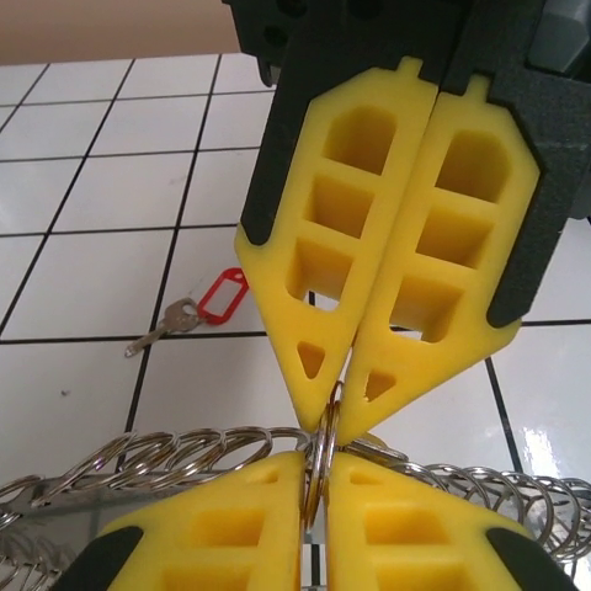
<question>Turning the camera which way, right or left, would succeed in moving the tile @ (x=587, y=390) toward the centre of the frame?
a. left
b. right</question>
<answer>b.</answer>
<question>Tap the red-tagged key @ (x=232, y=280) on its right side, camera view. Does the red-tagged key @ (x=232, y=280) end up closer or farther, relative to the tile @ (x=587, y=390)?
a. closer
b. farther</question>
<answer>b.</answer>
